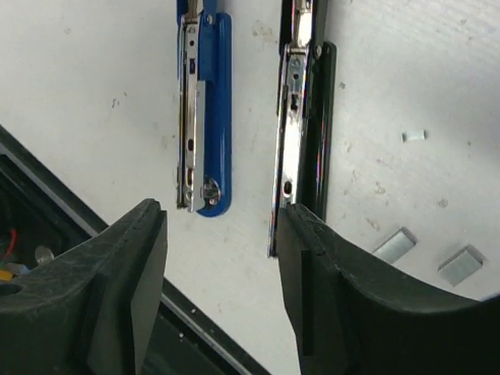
> State the distance between the gripper fingertips and the blue stapler at x=204, y=177. Roughly is fine. Answer in a sentence.
That's about 18 cm.
